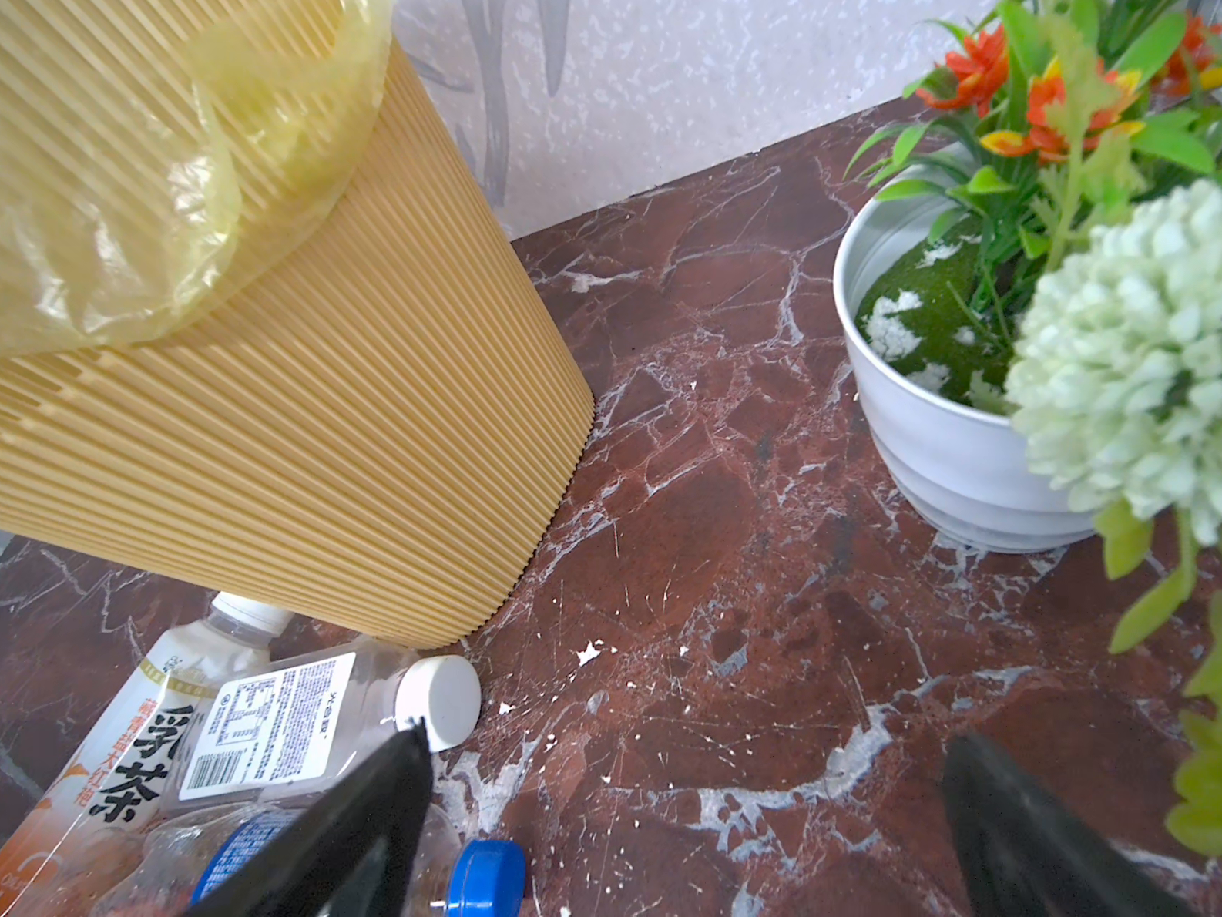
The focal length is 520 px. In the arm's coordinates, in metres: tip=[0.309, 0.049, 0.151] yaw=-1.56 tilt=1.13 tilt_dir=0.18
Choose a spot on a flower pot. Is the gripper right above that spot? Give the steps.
Flower pot: pixel (953, 449)
Spot straight below the gripper: (798, 814)
Offset right in the picture ≈ 0.073 m
Offset up in the picture ≈ 0.078 m
Picture right, in the arm's axes = (cos(yaw), sin(yaw)) = (cos(-1.56), sin(-1.56)) = (0.011, -1.000)
Picture up, in the arm's axes = (-sin(yaw), cos(yaw)) = (1.000, 0.011)
Move = offset right · picture right + offset up · picture up = 0.073 · (0.011, -1.000) + 0.078 · (1.000, 0.011) = (0.079, -0.072) m
New position = tip + move = (0.309, 0.049) + (0.079, -0.072) = (0.388, -0.023) m
Distance to move = √(0.079² + (-0.072)²) = 0.107 m
Lined up (within 0.02 m)? 0.107 ≥ 0.02, so no
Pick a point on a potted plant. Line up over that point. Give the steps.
Potted plant: pixel (1081, 115)
Spot straight below the gripper: (798, 814)
Offset right in the picture ≈ 0.097 m
Offset up in the picture ≈ 0.097 m
Picture right, in the arm's axes = (cos(yaw), sin(yaw)) = (cos(-1.56), sin(-1.56)) = (0.011, -1.000)
Picture up, in the arm's axes = (-sin(yaw), cos(yaw)) = (1.000, 0.011)
Move = offset right · picture right + offset up · picture up = 0.097 · (0.011, -1.000) + 0.097 · (1.000, 0.011) = (0.098, -0.096) m
New position = tip + move = (0.309, 0.049) + (0.098, -0.096) = (0.407, -0.047) m
Distance to move = √(0.098² + (-0.096)²) = 0.137 m
Lined up already (within 0.02 m)? 0.137 ≥ 0.02, so no
